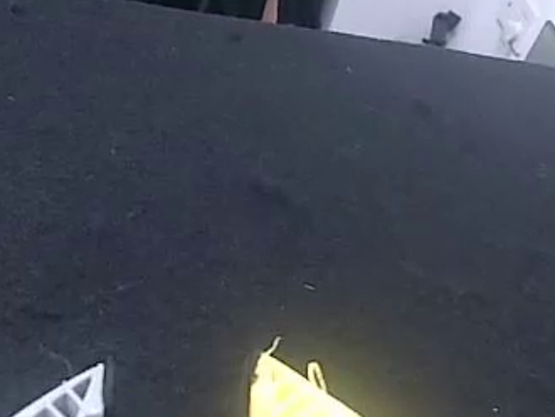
| depth excess of the spot at (508, 74) over the spot at (9, 382) (inches) | 8.8 |
| the spot at (500, 153) depth value (inches) | 15.2 |
| range the spot at (508, 74) to the spot at (9, 382) (inches) | 13.0 |
| excess range of the spot at (422, 222) relative to the spot at (372, 335) (inches) | 2.2 |
| distance the spot at (370, 345) to the spot at (372, 335) (inches) | 0.2 |
| the spot at (7, 14) distance to camera (inches) | 14.9 |
| Euclidean distance the spot at (7, 14) to the spot at (500, 153) (inches) | 9.9 |
| measured depth of the spot at (370, 345) (inches) | 10.7 |
